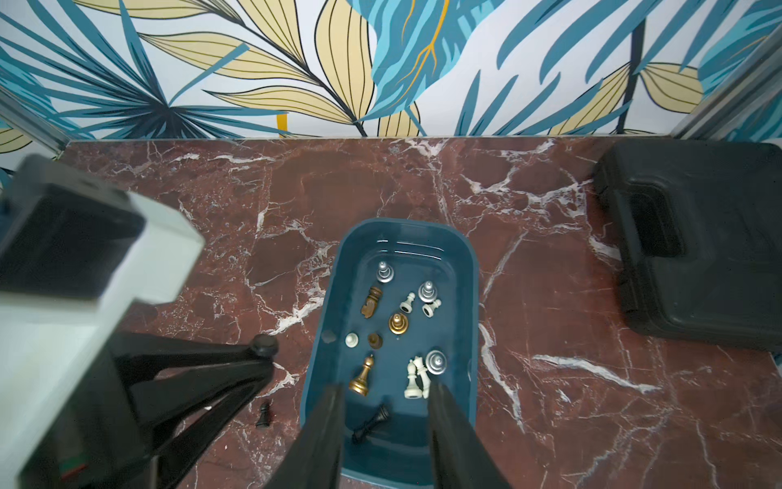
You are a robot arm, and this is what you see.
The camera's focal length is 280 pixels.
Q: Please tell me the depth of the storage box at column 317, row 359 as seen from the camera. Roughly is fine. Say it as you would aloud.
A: eleven inches
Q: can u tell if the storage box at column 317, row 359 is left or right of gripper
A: left
